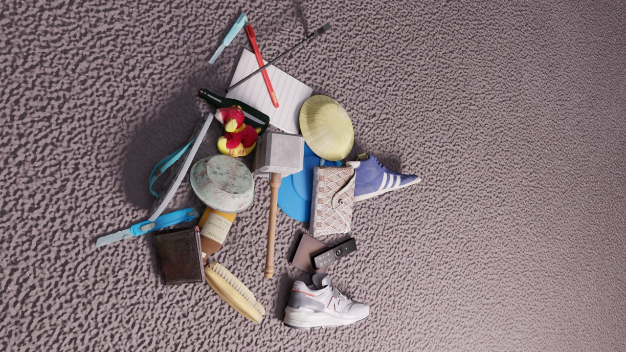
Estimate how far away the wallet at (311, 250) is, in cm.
115.8
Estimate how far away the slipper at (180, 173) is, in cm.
94.9
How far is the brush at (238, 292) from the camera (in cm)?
101.8
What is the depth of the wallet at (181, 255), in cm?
94.7
